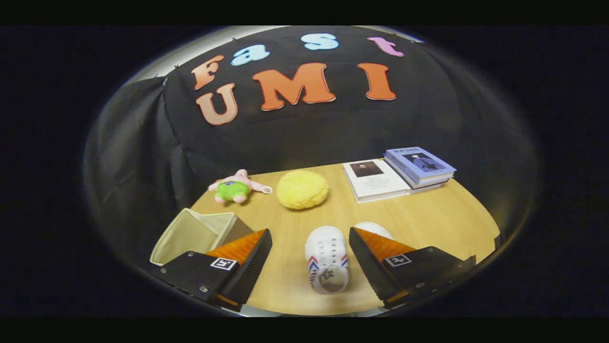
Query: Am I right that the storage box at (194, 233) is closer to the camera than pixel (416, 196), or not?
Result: Yes.
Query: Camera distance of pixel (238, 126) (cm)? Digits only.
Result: 74.3
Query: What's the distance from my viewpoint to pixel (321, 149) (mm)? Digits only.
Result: 799
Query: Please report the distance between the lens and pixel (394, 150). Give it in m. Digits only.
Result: 0.591
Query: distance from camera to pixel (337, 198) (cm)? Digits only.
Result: 49.6
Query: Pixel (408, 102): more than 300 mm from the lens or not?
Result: Yes.
